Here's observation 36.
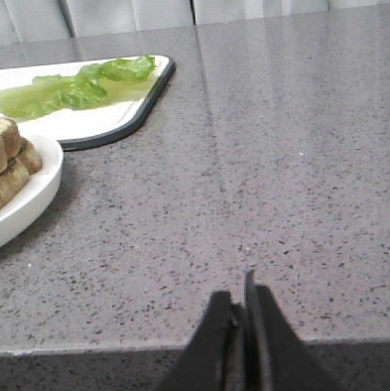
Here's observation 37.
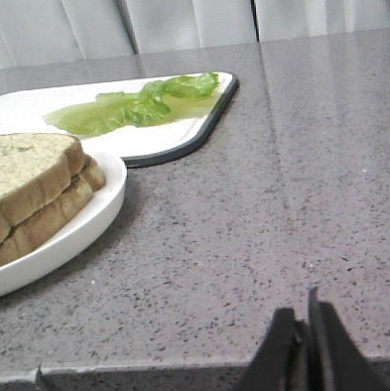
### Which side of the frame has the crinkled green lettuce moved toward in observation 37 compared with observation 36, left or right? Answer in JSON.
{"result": "right"}

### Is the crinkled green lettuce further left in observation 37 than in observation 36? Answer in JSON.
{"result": "no"}

